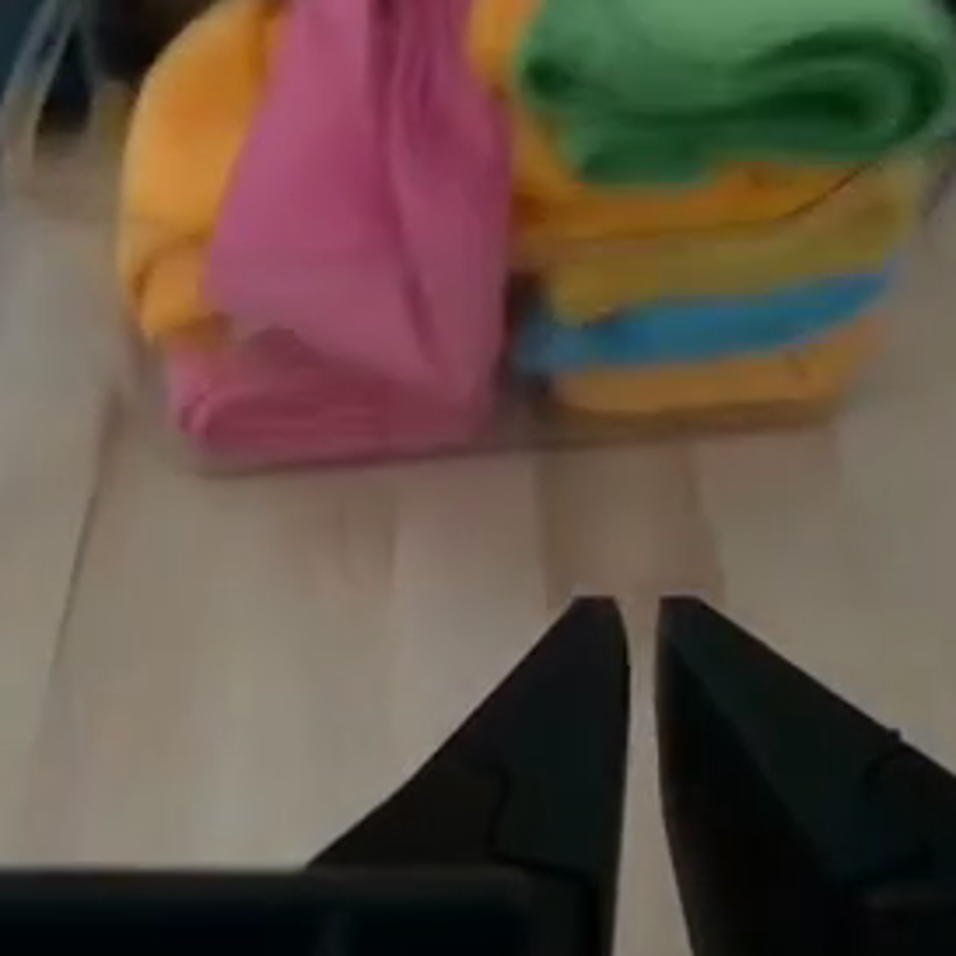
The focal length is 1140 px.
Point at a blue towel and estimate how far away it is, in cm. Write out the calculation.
Location: (681, 330)
Edges: (518, 342), (859, 309)
Size in the image = √((859 − 518)² + (342 − 309)²) = 343 px
Physical size ≈ 10.0 cm
Distance from the camera = focal length × physical size ÷ size in the image = 1140 × 10.0 ÷ 343 = 33.2 cm
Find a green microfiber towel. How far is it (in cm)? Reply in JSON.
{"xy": [744, 29], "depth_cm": 25.9}
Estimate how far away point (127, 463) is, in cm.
35.2
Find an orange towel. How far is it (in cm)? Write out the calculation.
Location: (807, 372)
Edges: (583, 410), (865, 356)
Size in the image = √((865 − 583)² + (410 − 356)²) = 287 px
Physical size ≈ 8.9 cm
Distance from the camera = focal length × physical size ÷ size in the image = 1140 × 8.9 ÷ 287 = 35.4 cm
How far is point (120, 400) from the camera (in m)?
0.37
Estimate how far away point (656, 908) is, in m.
0.26
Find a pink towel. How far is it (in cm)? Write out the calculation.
Location: (355, 260)
Edges: (239, 164), (509, 222)
Size in the image = √((509 − 239)² + (222 − 164)²) = 276 px
Physical size ≈ 8.0 cm
Distance from the camera = focal length × physical size ÷ size in the image = 1140 × 8.0 ÷ 276 = 33.0 cm
